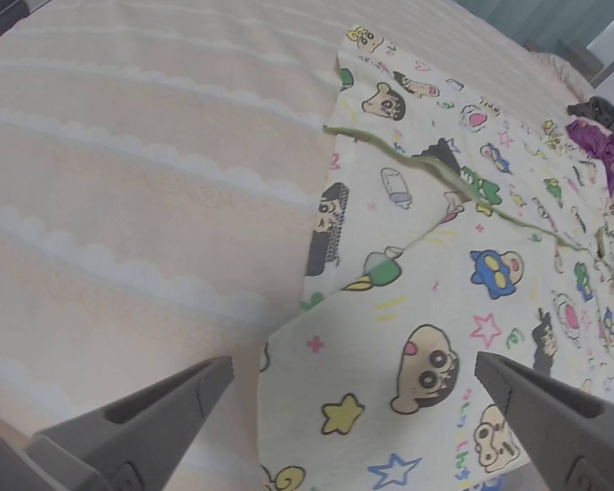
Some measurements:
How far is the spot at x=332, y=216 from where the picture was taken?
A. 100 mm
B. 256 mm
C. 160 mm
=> C. 160 mm
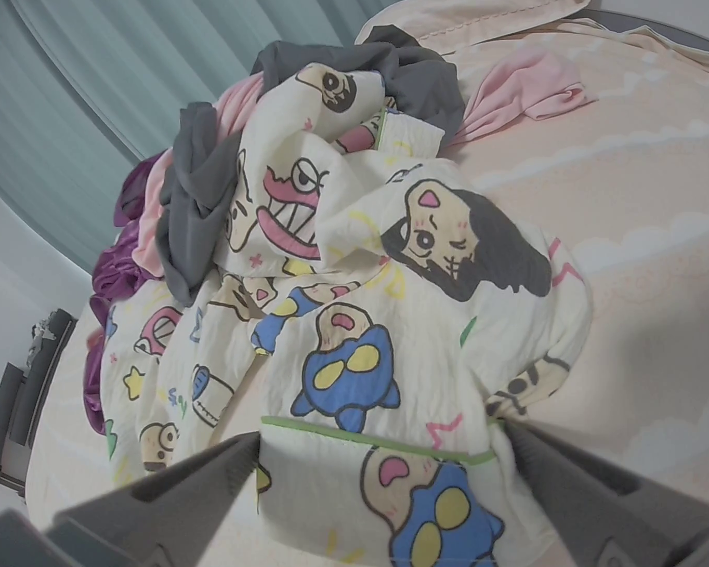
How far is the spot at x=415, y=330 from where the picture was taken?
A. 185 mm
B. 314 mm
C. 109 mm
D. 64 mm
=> C. 109 mm
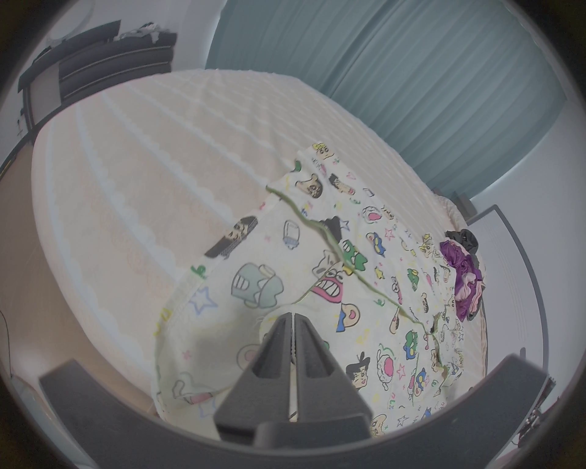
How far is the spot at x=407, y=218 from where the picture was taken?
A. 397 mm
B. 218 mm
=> A. 397 mm
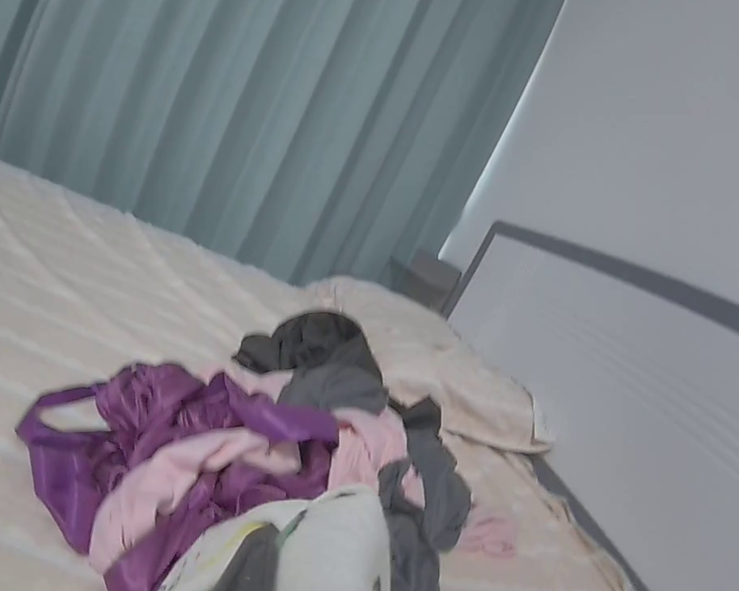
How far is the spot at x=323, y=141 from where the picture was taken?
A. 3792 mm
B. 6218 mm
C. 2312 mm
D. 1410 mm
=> D. 1410 mm
